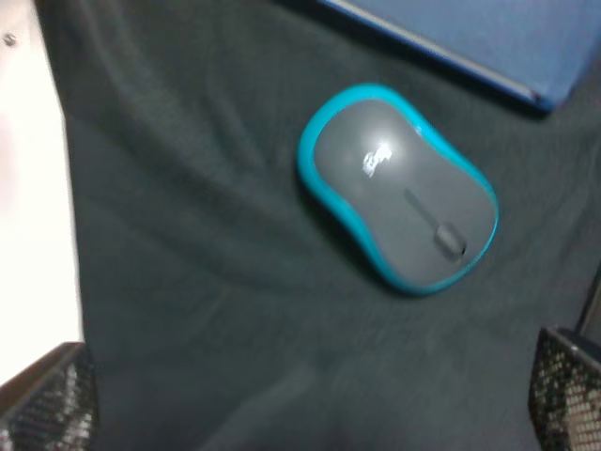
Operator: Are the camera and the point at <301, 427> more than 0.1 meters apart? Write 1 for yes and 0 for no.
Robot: 1
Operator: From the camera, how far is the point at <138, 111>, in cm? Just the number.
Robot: 26.2
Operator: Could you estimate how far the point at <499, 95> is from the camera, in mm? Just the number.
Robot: 259
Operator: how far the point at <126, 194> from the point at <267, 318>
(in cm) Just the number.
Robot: 8.8
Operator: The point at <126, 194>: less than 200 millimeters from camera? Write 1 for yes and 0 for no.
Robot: 0
